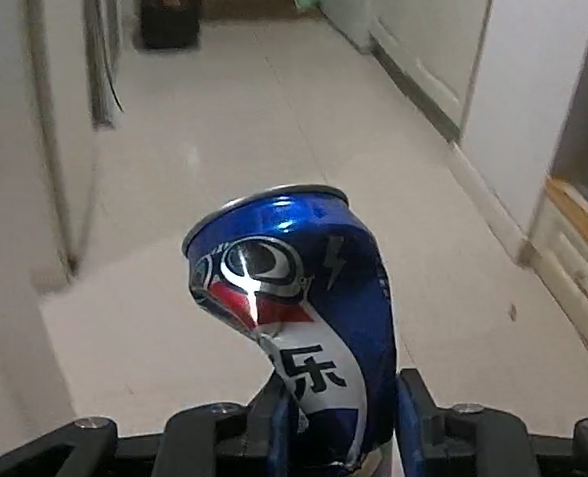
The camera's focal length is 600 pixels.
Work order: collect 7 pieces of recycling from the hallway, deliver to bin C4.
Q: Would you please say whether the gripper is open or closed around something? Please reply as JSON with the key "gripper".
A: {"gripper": "closed"}
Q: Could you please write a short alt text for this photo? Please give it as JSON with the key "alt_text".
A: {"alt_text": "A crumpled blue can held between black gripper fingers above a pale tiled floor."}
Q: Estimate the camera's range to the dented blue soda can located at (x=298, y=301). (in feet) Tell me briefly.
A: About 0.5 feet.
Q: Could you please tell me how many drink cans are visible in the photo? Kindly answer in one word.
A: One
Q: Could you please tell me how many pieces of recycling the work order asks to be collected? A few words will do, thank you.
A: 7 pieces
